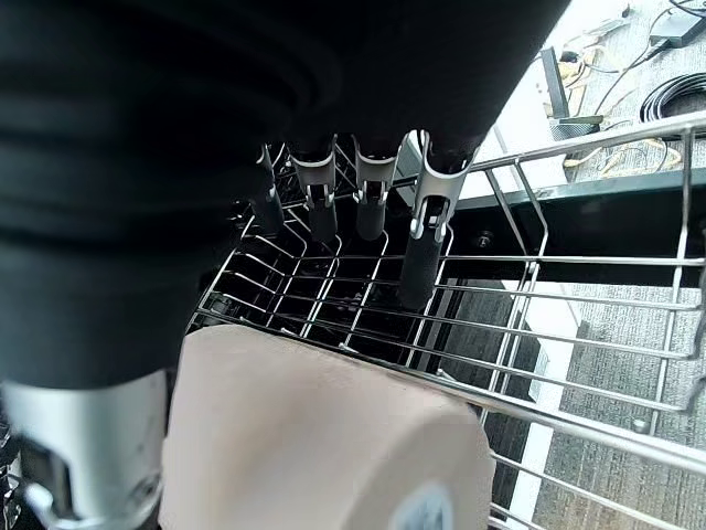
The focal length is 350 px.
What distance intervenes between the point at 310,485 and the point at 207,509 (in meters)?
0.04

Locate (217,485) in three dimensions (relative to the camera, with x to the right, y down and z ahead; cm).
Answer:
(-3.7, 6.3, 10.9)

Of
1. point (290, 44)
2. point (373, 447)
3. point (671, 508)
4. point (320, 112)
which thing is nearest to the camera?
point (290, 44)

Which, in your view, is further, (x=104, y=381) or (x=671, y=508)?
(x=671, y=508)

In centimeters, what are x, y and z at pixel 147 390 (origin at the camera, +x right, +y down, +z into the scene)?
(-4.0, 2.3, 7.4)

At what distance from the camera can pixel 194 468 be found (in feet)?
0.41

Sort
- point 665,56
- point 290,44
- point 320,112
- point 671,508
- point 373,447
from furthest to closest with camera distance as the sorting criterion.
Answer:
1. point 665,56
2. point 671,508
3. point 373,447
4. point 320,112
5. point 290,44

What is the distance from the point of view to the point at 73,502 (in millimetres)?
74

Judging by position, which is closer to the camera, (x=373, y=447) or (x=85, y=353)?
(x=85, y=353)

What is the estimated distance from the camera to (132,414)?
0.239 feet

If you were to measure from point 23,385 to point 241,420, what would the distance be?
72 millimetres

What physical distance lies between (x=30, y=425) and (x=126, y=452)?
0.061ft

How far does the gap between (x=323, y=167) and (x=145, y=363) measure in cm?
10.1

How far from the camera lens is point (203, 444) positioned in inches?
5.00

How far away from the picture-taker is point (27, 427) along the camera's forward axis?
6.6 centimetres

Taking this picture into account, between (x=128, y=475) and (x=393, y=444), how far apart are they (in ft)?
0.21

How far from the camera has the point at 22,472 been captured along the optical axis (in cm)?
7.3

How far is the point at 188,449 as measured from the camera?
0.426ft

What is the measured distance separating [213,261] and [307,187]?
9.7 cm

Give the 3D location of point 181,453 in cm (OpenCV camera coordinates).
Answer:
(-5.7, 6.4, 13.0)

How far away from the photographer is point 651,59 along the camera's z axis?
0.74 meters

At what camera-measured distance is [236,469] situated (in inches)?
4.25

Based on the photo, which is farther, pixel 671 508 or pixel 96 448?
pixel 671 508
